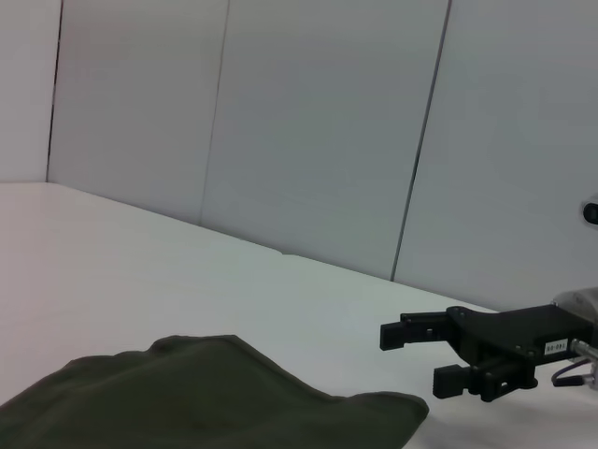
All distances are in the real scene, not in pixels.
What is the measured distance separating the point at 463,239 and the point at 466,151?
0.431 ft

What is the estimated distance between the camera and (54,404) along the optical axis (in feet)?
1.319

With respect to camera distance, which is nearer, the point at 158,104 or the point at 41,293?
the point at 41,293

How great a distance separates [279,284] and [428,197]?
272 millimetres

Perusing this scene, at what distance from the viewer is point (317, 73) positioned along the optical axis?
3.053 ft

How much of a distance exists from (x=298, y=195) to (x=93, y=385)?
585 millimetres

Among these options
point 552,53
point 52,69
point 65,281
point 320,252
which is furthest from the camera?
point 52,69

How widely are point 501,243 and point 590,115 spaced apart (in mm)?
206

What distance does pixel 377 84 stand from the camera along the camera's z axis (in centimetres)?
88.8

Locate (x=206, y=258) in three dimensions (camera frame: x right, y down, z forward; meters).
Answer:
(-0.129, 0.045, 0.849)

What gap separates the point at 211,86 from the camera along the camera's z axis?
40.35 inches

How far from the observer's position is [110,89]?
1132 millimetres

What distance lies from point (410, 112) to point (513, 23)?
0.181 m

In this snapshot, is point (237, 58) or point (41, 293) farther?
point (237, 58)

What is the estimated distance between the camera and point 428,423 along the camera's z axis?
46.9cm

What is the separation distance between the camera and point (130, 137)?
44.22 inches

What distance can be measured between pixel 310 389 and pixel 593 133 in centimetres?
54.4

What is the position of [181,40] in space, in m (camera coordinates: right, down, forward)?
(-0.202, -0.342, 1.045)

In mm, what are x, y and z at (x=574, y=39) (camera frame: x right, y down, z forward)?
(373, -251, 762)

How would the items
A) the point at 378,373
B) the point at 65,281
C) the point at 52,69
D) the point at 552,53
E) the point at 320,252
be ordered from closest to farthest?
the point at 378,373
the point at 65,281
the point at 552,53
the point at 320,252
the point at 52,69

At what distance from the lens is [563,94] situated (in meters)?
0.774

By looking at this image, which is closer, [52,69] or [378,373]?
[378,373]

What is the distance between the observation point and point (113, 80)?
3.693 feet
